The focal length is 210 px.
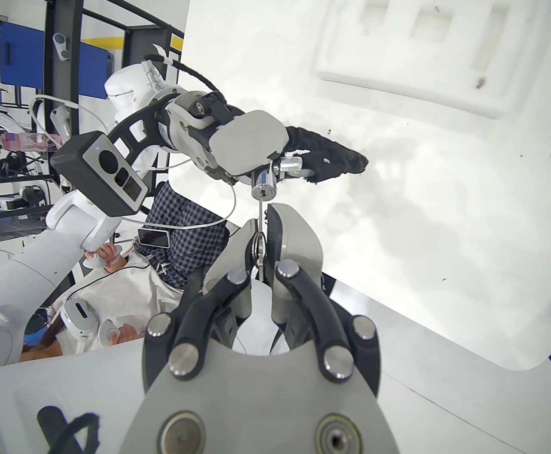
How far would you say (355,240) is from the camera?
0.426 metres

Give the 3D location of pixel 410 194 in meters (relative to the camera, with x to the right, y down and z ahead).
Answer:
(0.255, -0.041, 0.361)

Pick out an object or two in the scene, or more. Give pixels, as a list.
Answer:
- keyhole (263, 195)

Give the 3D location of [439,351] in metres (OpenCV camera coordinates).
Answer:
(0.793, 0.626, 0.883)

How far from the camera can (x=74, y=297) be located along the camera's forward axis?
2.302 ft

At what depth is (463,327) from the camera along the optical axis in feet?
1.156

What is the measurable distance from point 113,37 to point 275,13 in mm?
1978

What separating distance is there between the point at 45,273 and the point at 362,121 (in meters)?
0.605

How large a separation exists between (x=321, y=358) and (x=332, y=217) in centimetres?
40.3

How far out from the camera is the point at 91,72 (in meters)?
1.493

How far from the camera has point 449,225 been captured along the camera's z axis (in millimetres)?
340

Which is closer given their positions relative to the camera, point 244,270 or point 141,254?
point 244,270

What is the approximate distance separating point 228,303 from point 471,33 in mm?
462

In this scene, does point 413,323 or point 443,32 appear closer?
point 443,32

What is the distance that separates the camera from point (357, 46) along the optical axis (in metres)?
0.327

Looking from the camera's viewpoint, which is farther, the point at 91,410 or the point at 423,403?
the point at 423,403

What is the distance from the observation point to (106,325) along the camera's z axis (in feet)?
2.082

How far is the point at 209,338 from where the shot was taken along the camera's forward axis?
0.066 metres
